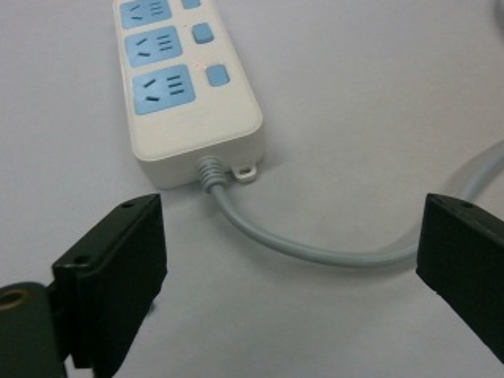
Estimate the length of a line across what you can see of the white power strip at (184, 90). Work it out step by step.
Actual size ≈ 7.1 cm
Edge pixels: (125, 98), (248, 82)
Size in the image = √((248 - 125)² + (98 - 82)²) = 124 px
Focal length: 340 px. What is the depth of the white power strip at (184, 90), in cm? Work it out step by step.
Depth = focal length · actual size / size in the image = 340 · 7.1 / 124 = 19.5 cm
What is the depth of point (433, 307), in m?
0.157
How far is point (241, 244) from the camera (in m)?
0.176
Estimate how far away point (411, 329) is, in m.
0.153
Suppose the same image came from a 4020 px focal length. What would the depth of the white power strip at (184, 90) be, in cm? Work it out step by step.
Depth = focal length · actual size / size in the image = 4020 · 7.1 / 124 = 230.2 cm
